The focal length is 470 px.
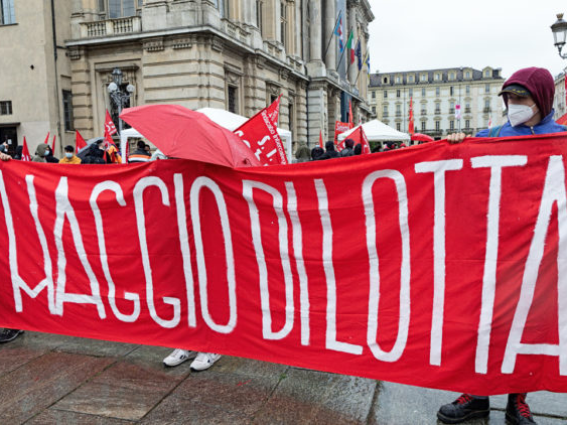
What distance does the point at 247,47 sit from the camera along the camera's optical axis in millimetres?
22646

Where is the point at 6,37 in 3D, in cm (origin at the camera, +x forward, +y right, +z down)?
(2057, -1197, -755)

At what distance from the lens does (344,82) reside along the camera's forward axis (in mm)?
41857

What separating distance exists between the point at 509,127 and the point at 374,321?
60.4 inches

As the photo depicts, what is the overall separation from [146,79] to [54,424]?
19323 mm

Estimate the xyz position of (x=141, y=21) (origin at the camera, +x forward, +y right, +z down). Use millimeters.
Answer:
(20332, -6072, -8163)

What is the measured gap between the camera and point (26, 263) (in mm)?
4179

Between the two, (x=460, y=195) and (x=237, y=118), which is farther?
(x=237, y=118)

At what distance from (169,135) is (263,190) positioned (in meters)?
0.77

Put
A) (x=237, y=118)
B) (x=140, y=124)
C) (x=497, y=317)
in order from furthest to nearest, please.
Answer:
(x=237, y=118) > (x=140, y=124) > (x=497, y=317)

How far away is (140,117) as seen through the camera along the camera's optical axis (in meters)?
3.51

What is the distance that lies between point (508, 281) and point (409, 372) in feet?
2.70

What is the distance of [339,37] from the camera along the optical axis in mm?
27630

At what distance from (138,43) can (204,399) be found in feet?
66.3

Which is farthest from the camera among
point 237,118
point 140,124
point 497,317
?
point 237,118

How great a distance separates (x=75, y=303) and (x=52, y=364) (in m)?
0.50

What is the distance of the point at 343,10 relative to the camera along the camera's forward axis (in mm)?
41389

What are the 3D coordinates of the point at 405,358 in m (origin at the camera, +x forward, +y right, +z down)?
(3.00, 0.77, 0.92)

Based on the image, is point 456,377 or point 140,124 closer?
point 456,377

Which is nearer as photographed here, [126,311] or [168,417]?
[168,417]

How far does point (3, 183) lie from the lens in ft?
13.9

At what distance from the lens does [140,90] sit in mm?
21067

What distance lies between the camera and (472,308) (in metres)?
2.84
